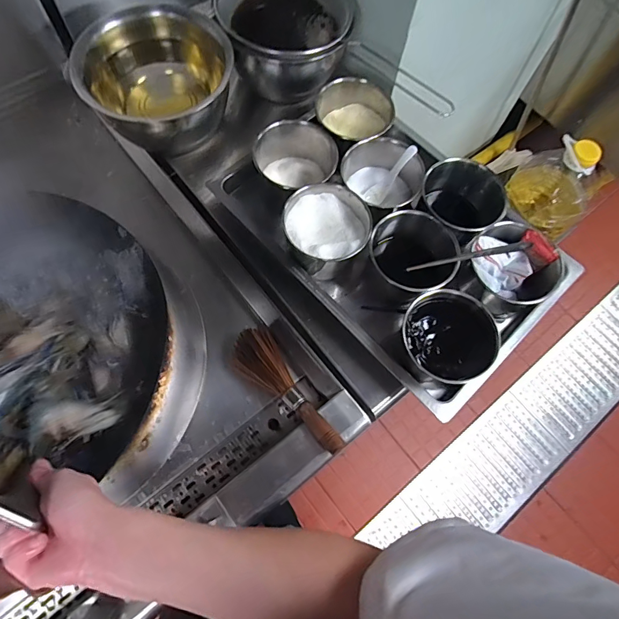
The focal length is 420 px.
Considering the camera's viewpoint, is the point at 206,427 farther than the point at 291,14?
No

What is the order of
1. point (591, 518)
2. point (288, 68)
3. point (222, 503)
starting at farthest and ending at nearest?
1. point (591, 518)
2. point (288, 68)
3. point (222, 503)

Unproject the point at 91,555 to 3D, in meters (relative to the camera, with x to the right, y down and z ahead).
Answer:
(-0.172, 0.194, 0.331)

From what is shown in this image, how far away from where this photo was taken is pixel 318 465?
27.18 inches

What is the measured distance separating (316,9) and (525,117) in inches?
34.04

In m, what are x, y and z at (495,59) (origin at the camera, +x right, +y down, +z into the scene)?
(0.530, -0.712, 1.195)

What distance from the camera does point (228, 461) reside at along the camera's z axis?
73.3 cm

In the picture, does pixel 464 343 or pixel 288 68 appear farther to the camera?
pixel 288 68

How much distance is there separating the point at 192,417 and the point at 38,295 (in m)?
0.321

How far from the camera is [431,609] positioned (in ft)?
0.928

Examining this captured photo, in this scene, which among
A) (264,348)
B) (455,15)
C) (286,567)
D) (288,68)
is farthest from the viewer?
(455,15)

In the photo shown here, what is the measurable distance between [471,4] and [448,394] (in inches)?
43.77

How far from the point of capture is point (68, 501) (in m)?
0.352

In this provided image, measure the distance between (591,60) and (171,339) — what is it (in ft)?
4.309

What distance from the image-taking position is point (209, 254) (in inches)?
32.53

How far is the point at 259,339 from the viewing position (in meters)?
0.752

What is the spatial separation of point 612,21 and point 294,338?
1.084 meters

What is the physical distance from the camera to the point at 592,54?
113.0 centimetres

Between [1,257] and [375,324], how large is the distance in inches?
25.38

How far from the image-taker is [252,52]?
2.609 ft

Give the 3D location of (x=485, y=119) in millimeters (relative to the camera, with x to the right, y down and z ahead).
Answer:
(585, -633, 1399)

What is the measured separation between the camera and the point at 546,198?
4.896 feet

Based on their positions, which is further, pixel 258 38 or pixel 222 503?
pixel 258 38
